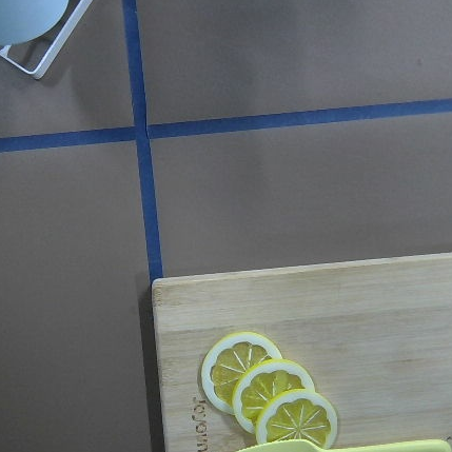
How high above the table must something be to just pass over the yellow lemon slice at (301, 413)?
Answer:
22mm
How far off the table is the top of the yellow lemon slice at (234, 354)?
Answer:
17mm
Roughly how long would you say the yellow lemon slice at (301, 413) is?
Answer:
56mm
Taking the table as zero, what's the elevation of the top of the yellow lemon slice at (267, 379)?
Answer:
21mm
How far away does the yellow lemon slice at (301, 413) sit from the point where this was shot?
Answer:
342mm
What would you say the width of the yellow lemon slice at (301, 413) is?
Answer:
36mm
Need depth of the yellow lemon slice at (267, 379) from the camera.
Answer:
340mm
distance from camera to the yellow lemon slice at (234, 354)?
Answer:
342mm
